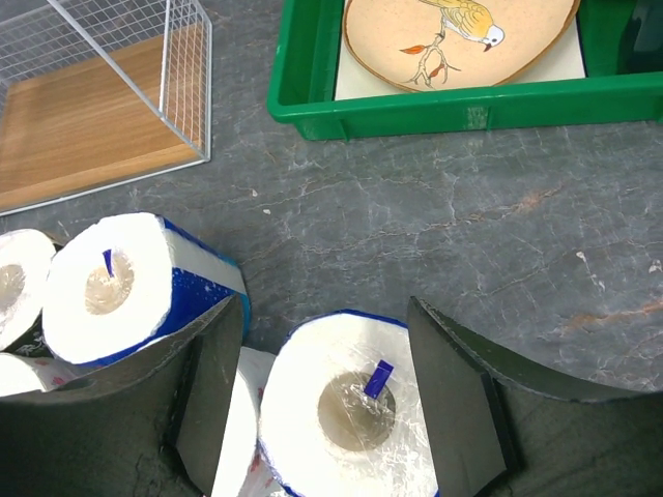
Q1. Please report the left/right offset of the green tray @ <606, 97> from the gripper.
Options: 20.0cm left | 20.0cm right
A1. 20.0cm right

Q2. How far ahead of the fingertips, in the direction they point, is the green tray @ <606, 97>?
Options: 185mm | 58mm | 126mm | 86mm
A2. 185mm

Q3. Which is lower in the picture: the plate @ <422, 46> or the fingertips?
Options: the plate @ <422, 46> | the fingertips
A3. the fingertips

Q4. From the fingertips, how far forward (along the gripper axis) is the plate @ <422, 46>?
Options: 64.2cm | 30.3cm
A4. 30.3cm

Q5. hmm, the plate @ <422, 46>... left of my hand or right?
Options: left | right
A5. right

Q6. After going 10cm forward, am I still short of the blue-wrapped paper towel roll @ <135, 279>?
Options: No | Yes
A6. No

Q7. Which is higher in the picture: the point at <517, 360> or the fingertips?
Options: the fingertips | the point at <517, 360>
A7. the fingertips

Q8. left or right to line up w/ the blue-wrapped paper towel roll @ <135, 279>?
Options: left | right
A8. left

